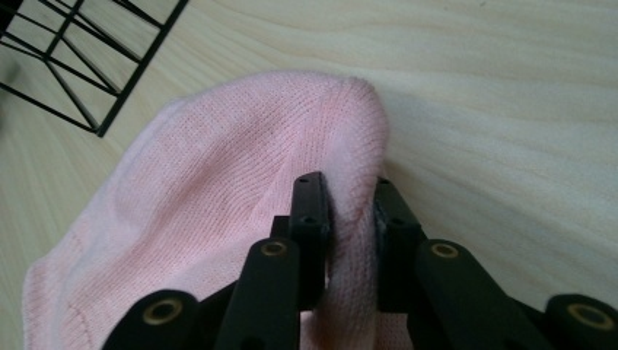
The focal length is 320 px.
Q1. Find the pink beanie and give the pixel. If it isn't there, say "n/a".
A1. (220, 212)

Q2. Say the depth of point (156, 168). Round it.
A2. Estimated at 13 centimeters.

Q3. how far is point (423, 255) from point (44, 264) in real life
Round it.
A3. Straight line: 23 centimeters.

